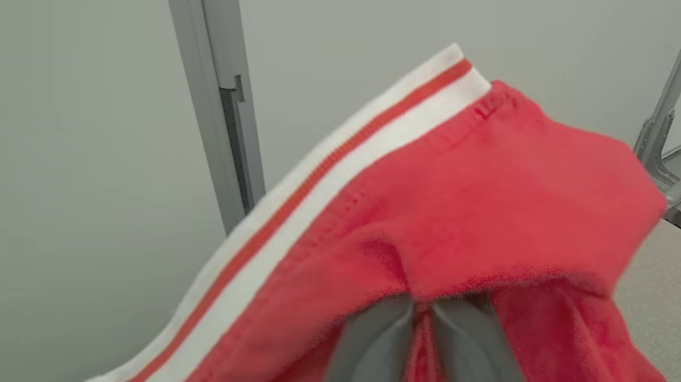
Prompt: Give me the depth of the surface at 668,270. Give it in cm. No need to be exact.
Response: The depth is 47 centimeters.

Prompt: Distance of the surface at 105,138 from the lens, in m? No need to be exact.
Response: Maybe 0.41 meters.

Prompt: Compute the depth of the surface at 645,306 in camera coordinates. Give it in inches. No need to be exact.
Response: It's 17 inches away.

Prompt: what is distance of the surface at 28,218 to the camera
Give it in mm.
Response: Estimated at 416 millimeters.

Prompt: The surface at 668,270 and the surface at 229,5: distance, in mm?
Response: 512 millimeters or so.

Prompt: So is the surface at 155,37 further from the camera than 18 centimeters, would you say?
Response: yep

